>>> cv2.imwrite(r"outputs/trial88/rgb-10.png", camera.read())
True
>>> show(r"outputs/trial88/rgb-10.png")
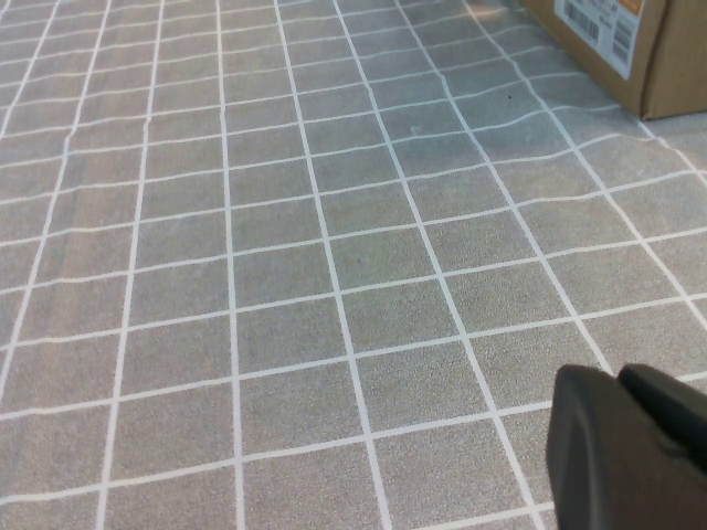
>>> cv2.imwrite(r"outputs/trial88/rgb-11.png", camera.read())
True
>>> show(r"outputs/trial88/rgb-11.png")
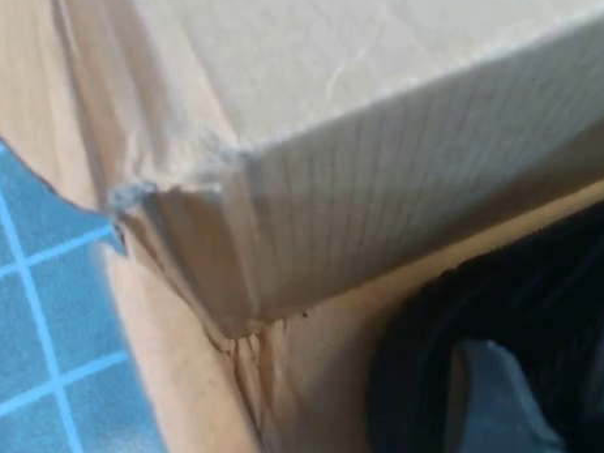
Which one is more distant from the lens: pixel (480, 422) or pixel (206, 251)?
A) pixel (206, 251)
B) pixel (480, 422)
A)
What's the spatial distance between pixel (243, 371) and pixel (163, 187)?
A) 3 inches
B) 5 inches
B)
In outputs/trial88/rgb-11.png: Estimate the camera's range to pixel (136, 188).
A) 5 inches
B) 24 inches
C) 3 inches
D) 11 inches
A)
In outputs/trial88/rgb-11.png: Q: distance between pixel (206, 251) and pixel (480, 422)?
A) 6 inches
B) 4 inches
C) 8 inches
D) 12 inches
B)
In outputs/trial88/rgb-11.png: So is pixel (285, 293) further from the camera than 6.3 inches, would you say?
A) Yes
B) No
A)
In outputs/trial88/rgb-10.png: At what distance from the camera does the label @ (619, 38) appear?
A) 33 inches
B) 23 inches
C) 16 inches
C)
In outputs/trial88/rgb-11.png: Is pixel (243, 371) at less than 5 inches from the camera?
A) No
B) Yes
A)
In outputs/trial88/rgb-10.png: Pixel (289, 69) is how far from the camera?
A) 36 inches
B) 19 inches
B)
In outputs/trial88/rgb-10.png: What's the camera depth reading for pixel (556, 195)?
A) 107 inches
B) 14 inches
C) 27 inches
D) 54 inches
B)
